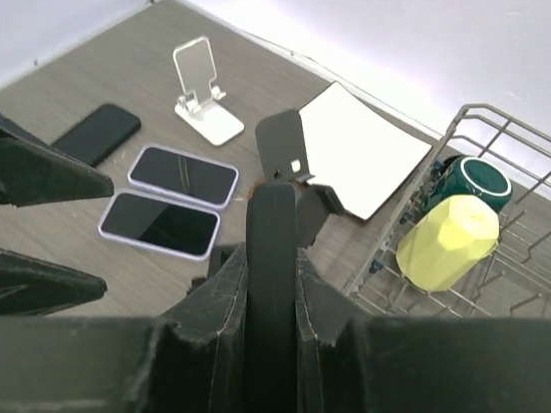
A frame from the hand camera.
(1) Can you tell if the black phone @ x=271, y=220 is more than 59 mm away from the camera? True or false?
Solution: true
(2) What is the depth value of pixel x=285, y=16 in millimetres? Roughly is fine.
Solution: Roughly 761 mm from the viewpoint.
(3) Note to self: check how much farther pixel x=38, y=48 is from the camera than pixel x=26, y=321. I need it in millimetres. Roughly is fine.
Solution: Estimated 692 mm.
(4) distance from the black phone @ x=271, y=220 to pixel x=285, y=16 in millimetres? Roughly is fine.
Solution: Just about 755 mm.
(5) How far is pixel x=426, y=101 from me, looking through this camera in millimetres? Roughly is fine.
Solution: It's about 715 mm away.
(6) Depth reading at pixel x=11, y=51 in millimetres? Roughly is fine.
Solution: It's 688 mm away.
